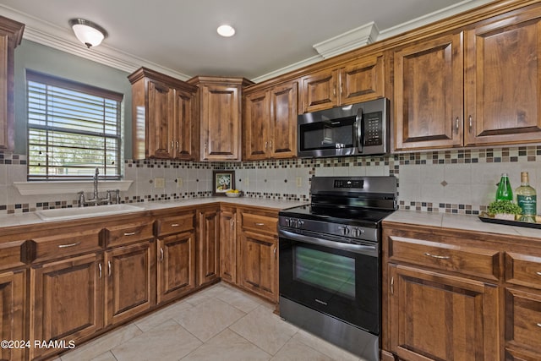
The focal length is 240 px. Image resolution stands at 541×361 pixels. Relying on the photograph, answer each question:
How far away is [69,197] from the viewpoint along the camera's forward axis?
2168 mm

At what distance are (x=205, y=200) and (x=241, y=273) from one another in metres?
0.89

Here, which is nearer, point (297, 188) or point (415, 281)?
point (415, 281)

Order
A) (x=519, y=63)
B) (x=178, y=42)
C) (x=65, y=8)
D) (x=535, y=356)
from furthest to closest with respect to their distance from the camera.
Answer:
(x=178, y=42) → (x=65, y=8) → (x=519, y=63) → (x=535, y=356)

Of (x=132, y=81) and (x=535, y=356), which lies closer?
(x=535, y=356)

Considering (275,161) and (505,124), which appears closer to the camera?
(505,124)

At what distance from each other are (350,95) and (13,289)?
2678 mm

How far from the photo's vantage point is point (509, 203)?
59.7 inches

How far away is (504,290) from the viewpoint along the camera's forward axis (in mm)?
1254

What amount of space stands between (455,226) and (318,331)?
1222 millimetres

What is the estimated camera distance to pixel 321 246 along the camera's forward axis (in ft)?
5.90

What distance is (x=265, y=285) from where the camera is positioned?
2.27 metres

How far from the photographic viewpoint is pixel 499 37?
1.46 metres

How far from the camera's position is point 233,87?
110 inches

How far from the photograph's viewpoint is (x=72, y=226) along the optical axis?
5.45 feet

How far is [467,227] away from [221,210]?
2.10 m

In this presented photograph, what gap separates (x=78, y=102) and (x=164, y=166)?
3.26 feet

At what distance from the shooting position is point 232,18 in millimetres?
1925

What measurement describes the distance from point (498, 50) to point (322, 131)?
3.93 feet

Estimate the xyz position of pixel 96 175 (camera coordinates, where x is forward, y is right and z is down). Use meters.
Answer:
(2.23, -1.62, -0.05)

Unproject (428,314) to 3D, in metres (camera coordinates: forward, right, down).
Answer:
(1.45, 0.96, 0.81)

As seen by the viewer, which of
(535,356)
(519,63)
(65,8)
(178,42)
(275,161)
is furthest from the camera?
(275,161)

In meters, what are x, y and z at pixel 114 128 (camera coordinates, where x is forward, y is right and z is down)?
(2.54, -1.66, -0.56)
